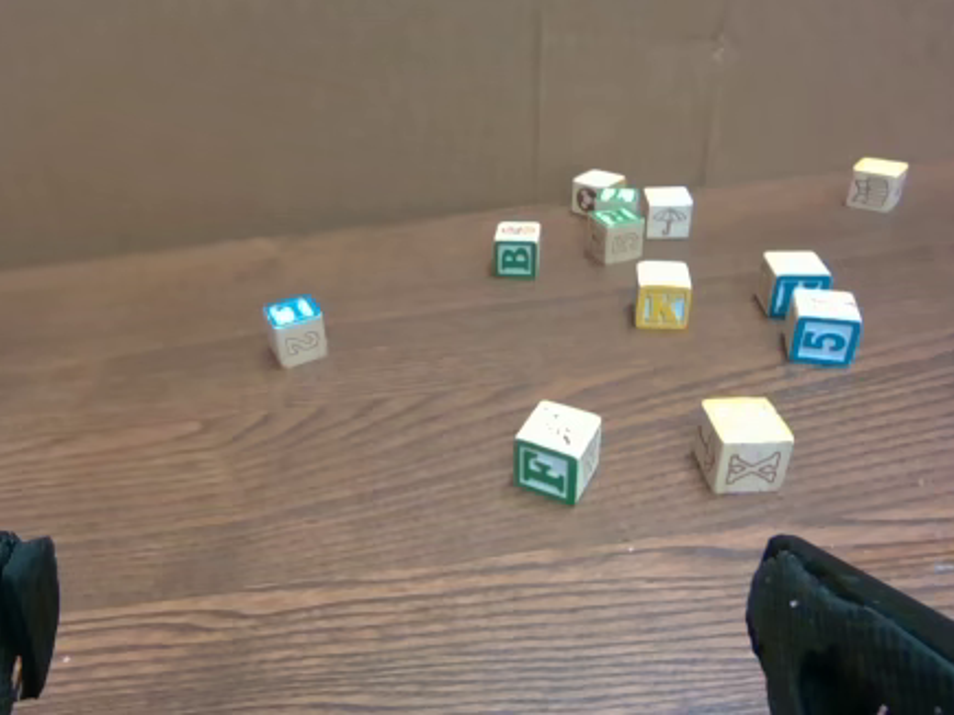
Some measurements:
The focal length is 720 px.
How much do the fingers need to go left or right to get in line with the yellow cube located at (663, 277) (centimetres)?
17.2 centimetres to the right, more or less.
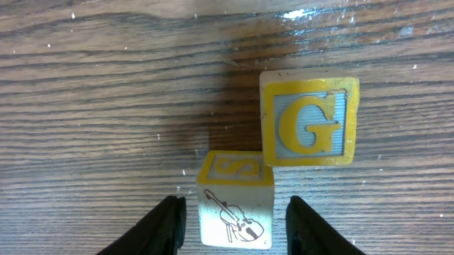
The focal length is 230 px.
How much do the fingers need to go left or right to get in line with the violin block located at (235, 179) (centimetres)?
0.4 centimetres to the right, more or less.
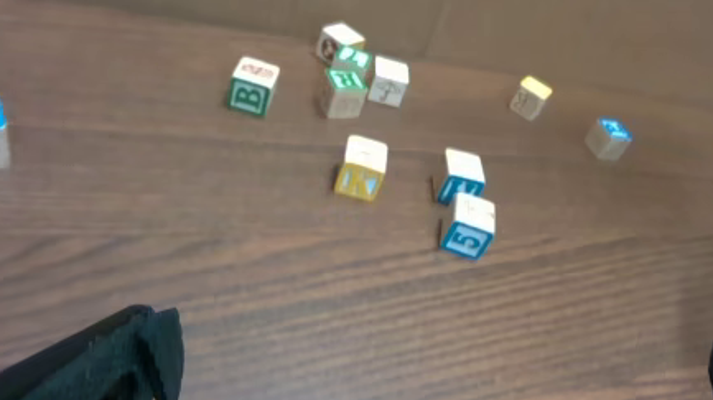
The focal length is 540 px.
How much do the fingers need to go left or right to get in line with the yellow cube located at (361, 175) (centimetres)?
4.5 centimetres to the left, more or less.
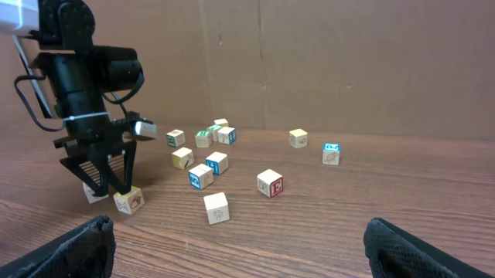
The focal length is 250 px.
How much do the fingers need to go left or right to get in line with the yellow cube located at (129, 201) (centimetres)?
18.0 centimetres to the left, more or less.
